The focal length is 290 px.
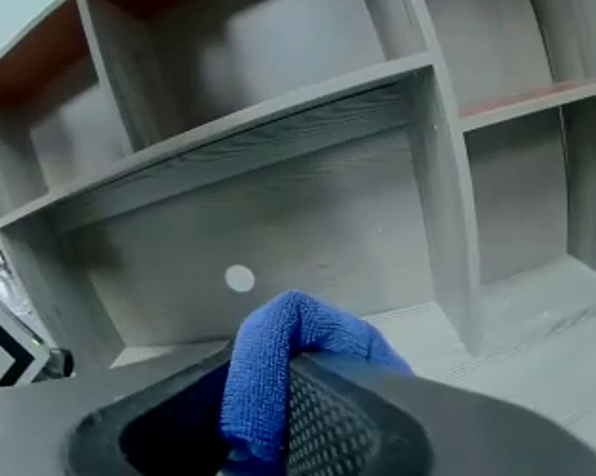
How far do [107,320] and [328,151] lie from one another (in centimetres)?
54.4

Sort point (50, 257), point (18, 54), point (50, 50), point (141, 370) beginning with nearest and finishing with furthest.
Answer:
point (141, 370) → point (18, 54) → point (50, 50) → point (50, 257)

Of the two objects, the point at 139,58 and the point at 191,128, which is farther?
the point at 191,128

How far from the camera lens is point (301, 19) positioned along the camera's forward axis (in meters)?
0.312

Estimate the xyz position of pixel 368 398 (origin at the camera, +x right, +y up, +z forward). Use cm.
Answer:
(1.9, -4.2, 7.2)

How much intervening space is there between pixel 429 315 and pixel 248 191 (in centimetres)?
32.9

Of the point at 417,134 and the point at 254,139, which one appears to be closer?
the point at 417,134

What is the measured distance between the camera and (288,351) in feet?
0.308

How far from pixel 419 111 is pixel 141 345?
0.641 m

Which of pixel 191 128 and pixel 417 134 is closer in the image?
pixel 417 134

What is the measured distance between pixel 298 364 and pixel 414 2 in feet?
0.917

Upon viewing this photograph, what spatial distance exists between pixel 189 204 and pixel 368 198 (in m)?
0.268

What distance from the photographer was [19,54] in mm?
230

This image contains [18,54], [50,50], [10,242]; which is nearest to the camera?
[18,54]

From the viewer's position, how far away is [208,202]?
0.419 m

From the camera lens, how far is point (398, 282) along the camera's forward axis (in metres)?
0.448

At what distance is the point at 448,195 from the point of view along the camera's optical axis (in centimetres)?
29.3

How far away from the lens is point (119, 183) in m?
0.395

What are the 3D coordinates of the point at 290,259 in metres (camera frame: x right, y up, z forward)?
(-0.011, -0.034, 0.447)

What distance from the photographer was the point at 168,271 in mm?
472

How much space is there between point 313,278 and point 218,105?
297 mm

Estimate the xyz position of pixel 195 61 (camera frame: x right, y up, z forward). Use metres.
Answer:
(-0.141, 0.246, 0.337)

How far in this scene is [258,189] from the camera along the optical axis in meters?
0.406
